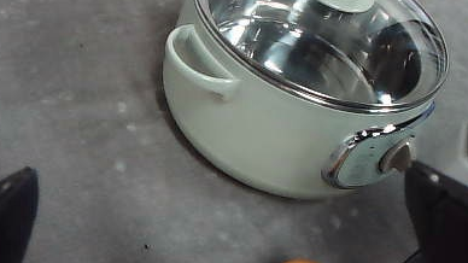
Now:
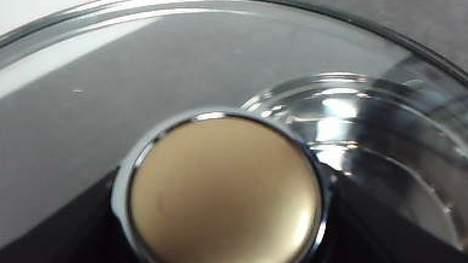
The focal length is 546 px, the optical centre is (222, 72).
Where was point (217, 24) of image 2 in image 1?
out of view
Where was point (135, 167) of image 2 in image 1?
moved
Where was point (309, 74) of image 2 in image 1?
out of view
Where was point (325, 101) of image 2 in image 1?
out of view
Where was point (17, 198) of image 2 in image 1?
out of view
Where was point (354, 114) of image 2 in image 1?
out of view
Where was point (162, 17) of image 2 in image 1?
out of view
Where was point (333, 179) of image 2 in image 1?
on the gripper
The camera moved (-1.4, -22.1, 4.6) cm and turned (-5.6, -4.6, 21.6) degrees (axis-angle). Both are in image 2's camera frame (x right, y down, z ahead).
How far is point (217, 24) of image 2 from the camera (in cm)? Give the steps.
In image 1: out of view, so can't triangulate
Depth ~ 21.3 cm
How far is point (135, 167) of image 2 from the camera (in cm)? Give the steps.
In image 1: it moved, so can't triangulate
Depth ~ 10.6 cm
